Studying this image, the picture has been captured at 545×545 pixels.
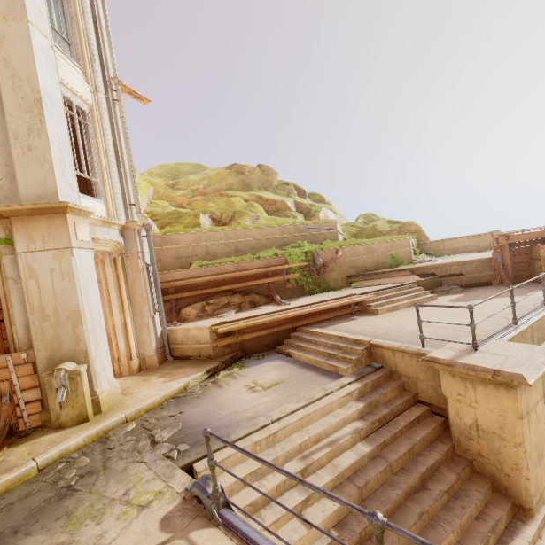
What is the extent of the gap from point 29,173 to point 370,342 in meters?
8.51

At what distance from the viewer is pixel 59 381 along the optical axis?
18.0 feet

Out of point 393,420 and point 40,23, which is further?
point 40,23

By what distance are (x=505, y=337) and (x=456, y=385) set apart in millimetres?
1788

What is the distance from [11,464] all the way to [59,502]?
61.2 inches

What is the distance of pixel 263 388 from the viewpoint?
6.57 m

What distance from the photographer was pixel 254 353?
9.30m

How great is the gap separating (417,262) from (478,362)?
10.9 metres

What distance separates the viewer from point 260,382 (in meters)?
7.02

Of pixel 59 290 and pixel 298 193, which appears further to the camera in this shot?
pixel 298 193

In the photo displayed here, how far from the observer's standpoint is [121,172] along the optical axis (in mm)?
8787

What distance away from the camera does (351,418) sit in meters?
5.52

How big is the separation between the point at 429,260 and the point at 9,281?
16345 millimetres

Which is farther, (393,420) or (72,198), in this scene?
(72,198)

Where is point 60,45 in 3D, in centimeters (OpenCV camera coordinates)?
(-569, -610, 771)

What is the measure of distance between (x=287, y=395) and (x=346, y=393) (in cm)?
124

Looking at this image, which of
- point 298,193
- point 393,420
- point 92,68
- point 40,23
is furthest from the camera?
point 298,193

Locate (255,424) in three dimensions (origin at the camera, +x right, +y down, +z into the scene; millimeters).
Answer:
(-305, 2764, 5163)

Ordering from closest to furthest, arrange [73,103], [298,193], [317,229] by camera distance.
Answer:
[73,103] → [317,229] → [298,193]

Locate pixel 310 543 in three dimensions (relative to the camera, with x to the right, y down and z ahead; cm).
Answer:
(51, 365, 379)

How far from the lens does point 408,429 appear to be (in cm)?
550

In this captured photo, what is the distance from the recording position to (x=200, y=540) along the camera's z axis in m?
3.04

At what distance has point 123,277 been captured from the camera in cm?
858
